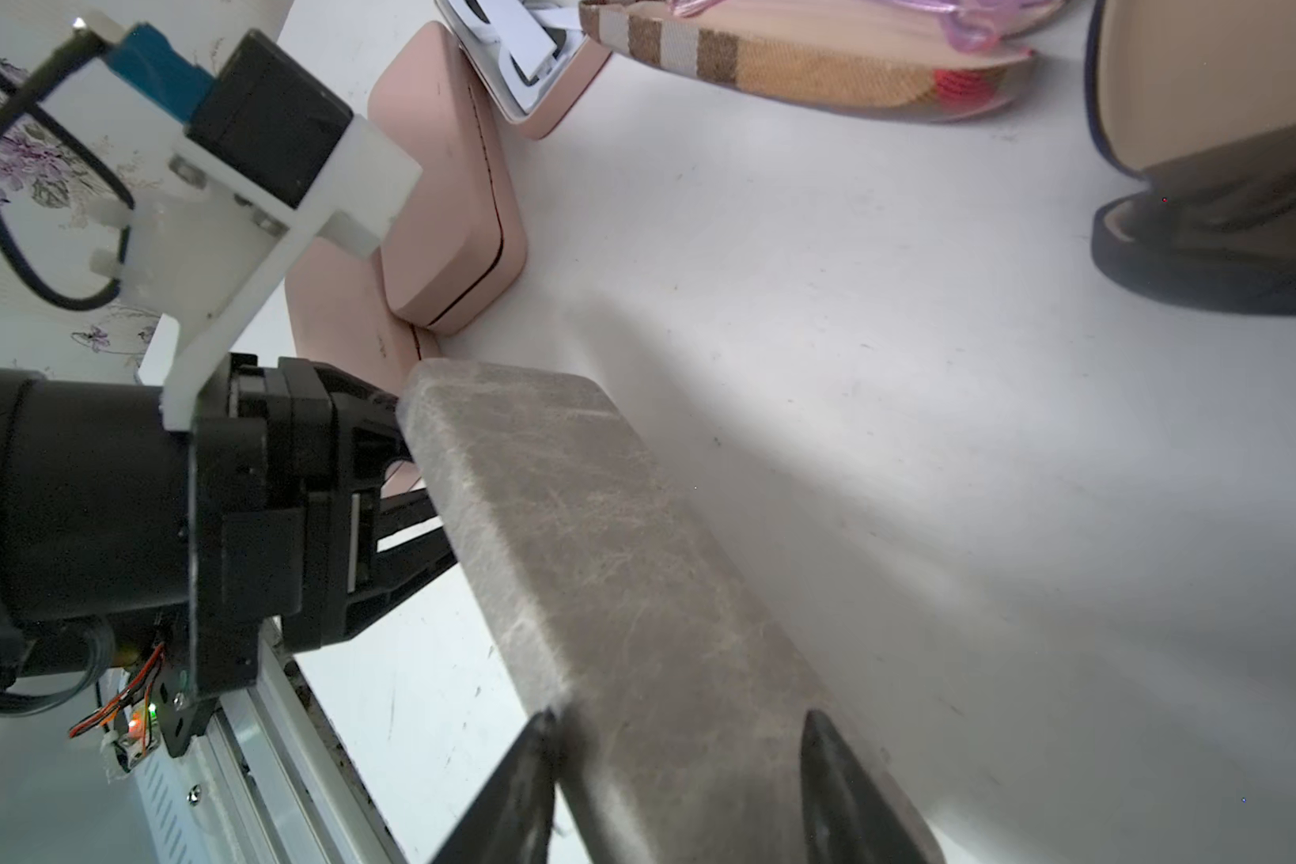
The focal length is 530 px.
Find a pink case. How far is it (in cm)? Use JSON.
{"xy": [456, 242], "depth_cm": 23.8}
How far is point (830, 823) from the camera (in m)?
0.07
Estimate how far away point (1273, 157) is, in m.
0.10
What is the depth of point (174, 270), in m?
0.14
